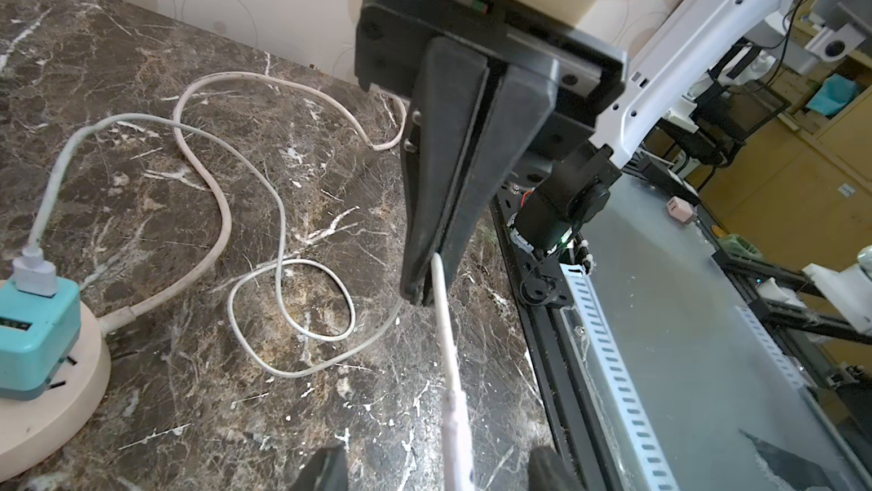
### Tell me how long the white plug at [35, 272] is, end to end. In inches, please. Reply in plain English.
Taking its longest dimension, the white plug at [35, 272] measures about 0.9 in.

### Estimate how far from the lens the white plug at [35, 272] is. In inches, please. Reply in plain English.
Measured from the camera, the white plug at [35, 272] is 6.8 in away.

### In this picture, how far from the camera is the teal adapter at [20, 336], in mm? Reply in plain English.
In this image, the depth of the teal adapter at [20, 336] is roughly 167 mm.

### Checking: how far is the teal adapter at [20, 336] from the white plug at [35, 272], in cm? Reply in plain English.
The vector from the teal adapter at [20, 336] to the white plug at [35, 272] has a length of 2.6 cm.

